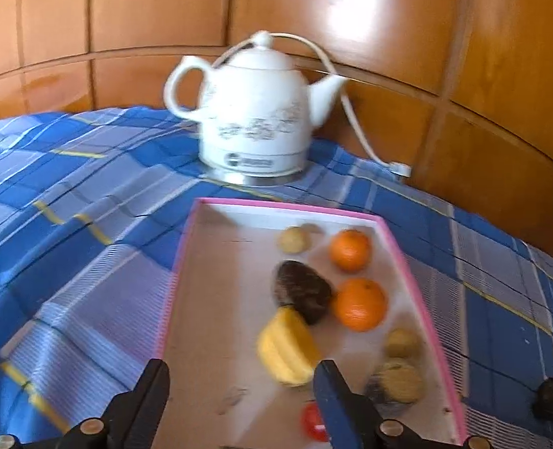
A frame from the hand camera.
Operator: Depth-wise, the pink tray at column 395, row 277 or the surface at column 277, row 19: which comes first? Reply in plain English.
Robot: The pink tray at column 395, row 277 is the nearer one.
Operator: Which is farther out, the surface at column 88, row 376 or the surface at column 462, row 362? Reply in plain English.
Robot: That would be the surface at column 462, row 362.
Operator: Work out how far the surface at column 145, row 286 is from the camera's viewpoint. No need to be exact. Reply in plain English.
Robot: It's 228 mm away.
